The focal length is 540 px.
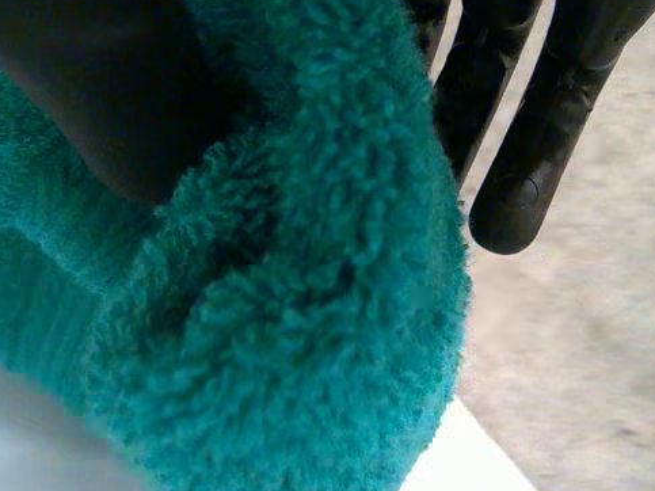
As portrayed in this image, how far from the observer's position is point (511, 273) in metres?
0.555

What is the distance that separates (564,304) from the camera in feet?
1.746

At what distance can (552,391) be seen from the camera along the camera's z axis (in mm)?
531

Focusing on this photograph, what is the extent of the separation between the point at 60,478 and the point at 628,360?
1.638ft

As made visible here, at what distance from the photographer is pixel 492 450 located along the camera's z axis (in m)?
0.525

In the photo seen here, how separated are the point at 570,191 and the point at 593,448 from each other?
253 millimetres

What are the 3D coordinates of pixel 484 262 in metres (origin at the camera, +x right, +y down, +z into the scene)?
(0.168, 0.018, 0.568)

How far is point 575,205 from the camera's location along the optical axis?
1.753 feet

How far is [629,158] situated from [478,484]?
1.124 ft

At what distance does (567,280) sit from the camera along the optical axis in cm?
53.2

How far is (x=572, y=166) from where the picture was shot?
1.763 feet

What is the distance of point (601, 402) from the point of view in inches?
20.14

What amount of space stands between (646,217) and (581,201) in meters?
0.061

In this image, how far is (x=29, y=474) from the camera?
0.174 meters

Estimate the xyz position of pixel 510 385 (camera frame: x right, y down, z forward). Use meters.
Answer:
(0.189, 0.145, 0.548)

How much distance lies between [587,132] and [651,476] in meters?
0.336

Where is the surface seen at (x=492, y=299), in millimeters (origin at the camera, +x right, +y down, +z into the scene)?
(175, 57, 561)

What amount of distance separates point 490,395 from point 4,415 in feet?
1.566
